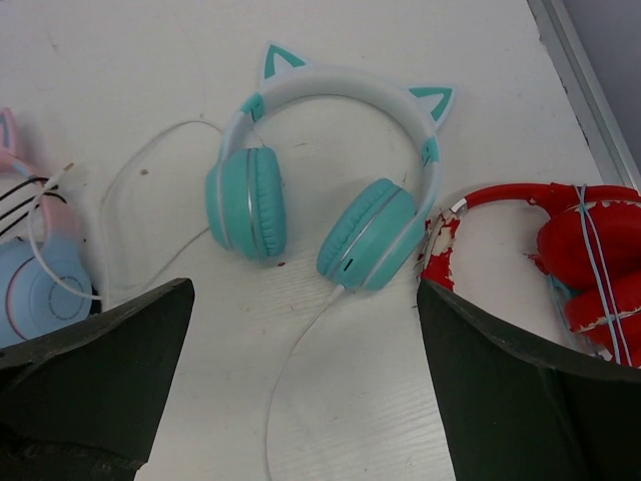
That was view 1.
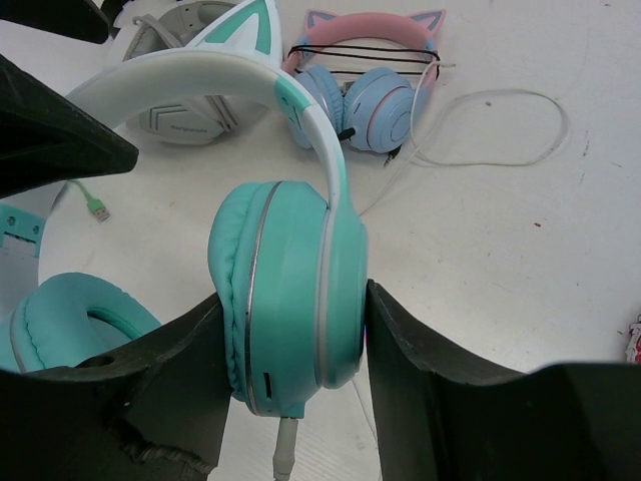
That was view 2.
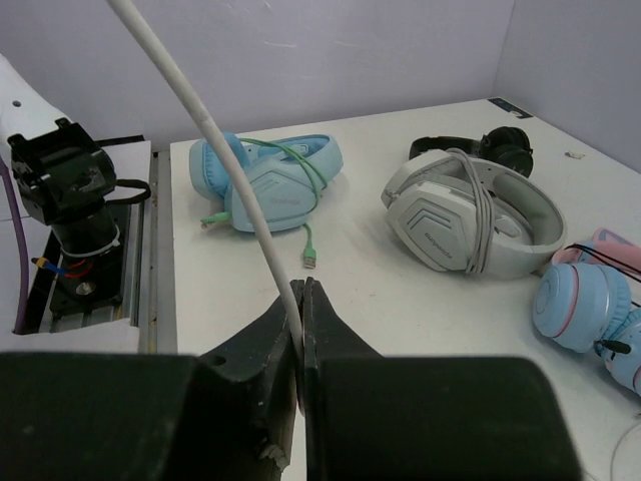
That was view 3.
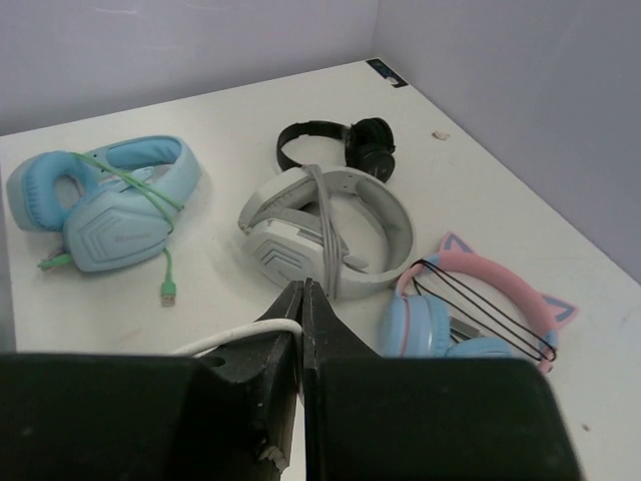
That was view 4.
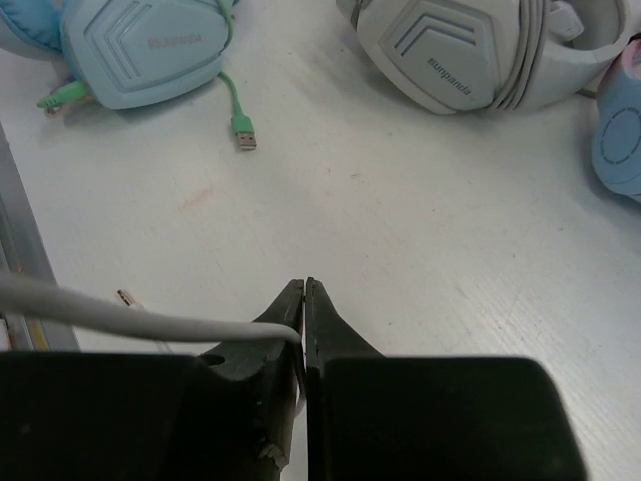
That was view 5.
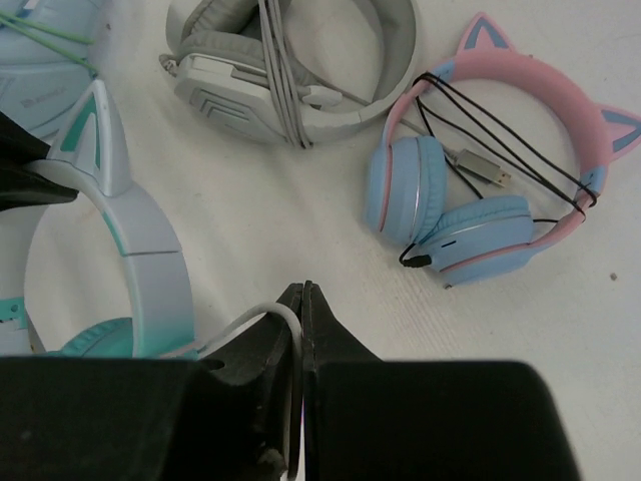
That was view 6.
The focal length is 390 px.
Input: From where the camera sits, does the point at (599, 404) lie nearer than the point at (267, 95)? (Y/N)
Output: N
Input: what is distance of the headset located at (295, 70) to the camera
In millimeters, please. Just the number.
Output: 283
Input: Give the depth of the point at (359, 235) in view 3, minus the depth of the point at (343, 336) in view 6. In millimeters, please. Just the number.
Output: 405
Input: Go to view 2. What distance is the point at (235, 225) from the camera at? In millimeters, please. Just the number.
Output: 126
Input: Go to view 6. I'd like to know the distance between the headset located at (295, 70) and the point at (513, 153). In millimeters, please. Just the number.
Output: 198
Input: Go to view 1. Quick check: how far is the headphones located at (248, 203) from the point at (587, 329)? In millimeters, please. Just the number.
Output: 256
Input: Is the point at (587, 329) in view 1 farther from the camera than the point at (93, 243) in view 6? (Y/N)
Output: N
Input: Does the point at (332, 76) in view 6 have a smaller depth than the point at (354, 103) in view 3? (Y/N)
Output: Y
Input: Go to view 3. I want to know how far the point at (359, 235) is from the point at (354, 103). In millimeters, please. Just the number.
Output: 405
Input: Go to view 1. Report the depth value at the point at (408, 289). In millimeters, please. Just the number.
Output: 329
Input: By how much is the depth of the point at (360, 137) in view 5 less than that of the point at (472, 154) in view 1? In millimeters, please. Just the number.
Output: 58
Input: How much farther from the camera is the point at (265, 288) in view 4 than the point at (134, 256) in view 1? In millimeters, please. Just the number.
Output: 120
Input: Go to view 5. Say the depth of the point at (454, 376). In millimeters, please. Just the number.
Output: 33
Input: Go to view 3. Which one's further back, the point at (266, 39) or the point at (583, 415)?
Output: point at (266, 39)
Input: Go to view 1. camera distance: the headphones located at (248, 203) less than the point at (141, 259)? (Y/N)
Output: Y
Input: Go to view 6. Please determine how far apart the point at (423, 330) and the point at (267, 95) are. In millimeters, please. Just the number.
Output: 230
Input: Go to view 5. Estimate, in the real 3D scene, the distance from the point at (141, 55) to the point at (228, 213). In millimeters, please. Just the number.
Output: 118
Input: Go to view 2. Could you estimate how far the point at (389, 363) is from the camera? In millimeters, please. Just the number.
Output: 91
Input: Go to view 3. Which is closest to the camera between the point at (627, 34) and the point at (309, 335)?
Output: point at (309, 335)
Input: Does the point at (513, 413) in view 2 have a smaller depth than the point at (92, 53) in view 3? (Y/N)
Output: Y
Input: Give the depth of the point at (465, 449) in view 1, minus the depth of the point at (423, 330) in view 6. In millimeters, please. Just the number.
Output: -239
